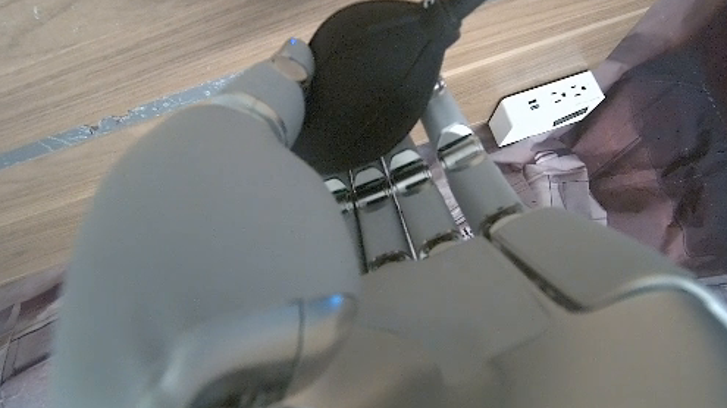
For this image, determine the depth of point <595, 121>. Answer in mm. Roughly is fine. Answer: 527 mm.
Between point <595, 121> and point <63, 204>, what's the distance? Answer in mm. Roughly is fine. Answer: 756 mm.
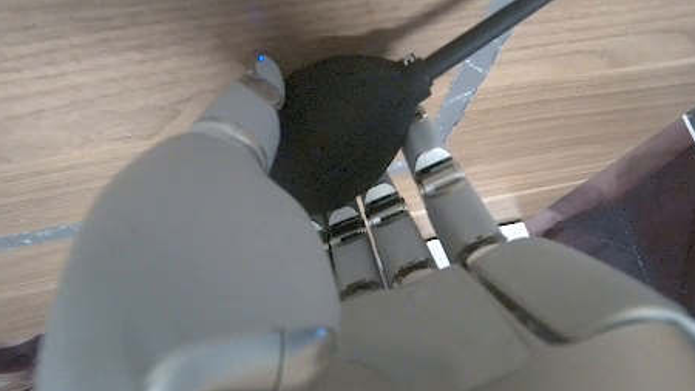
For this image, determine the depth of point <643, 91>. Answer in mm. Roughly is fine. Answer: 234 mm.
Between point <674, 16> and point <135, 22>, what's the distance? Answer in mm. Roughly is fine. Answer: 236 mm.
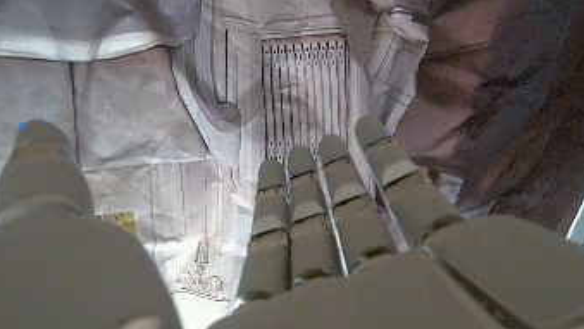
For this image, determine the depth of point <497, 183>. Answer in mm. Roughly is fine. Answer: 663 mm.
Between point <552, 181> and point <190, 317>, what's the distance? Answer in mm. Roughly is fine. Answer: 621 mm.
